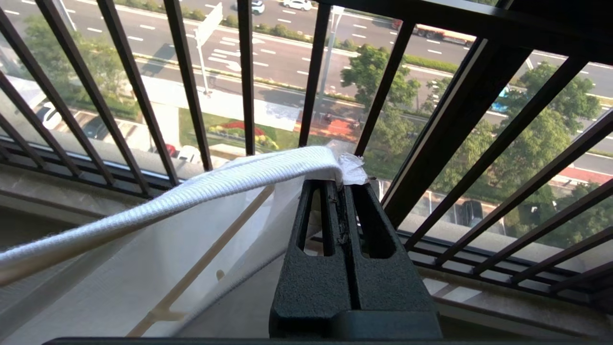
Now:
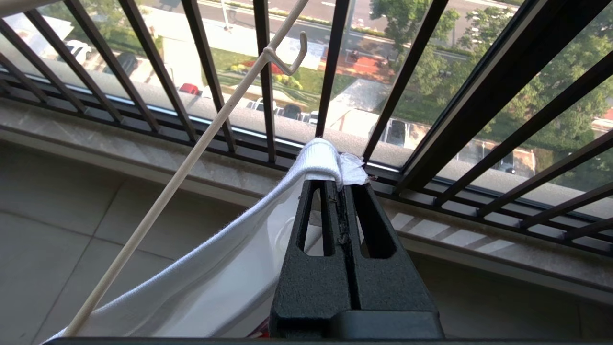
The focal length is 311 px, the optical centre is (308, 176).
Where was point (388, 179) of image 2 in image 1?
hidden
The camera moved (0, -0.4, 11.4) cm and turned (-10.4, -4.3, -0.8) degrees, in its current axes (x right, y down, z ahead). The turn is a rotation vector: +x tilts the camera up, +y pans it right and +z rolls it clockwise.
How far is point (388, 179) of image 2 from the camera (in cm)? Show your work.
Match in image 1: hidden, so can't triangulate
Depth by eye ~ 83.2 cm
